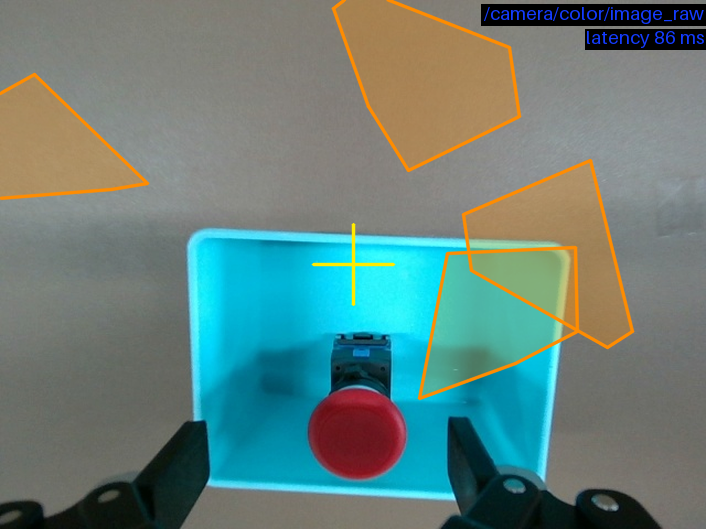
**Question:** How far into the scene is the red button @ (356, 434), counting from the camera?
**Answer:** Approximately 15.9 centimeters

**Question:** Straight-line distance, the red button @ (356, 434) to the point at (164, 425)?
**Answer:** Approximately 15.0 centimeters

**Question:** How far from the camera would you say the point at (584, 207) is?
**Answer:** Approximately 22.2 centimeters

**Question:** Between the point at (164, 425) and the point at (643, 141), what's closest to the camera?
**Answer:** The point at (643, 141)

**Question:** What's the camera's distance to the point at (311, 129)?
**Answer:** Approximately 22.2 centimeters

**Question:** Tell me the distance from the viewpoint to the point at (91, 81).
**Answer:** Approximately 22.3 centimeters

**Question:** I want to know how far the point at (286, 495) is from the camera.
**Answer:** Approximately 25.6 centimeters

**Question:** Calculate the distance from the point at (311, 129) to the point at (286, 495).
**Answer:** Approximately 21.3 centimeters

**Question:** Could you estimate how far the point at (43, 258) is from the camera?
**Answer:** Approximately 23.9 centimeters

